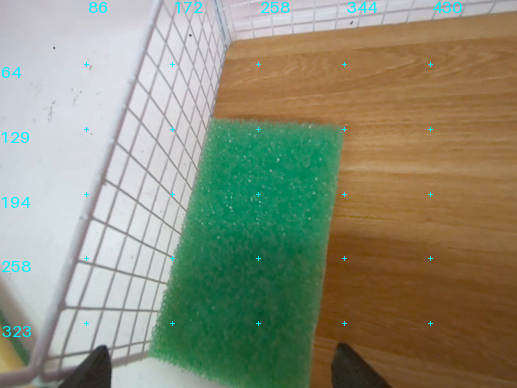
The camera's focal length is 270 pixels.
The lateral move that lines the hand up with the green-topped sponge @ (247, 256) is 1 cm right.
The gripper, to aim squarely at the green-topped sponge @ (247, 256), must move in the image up.
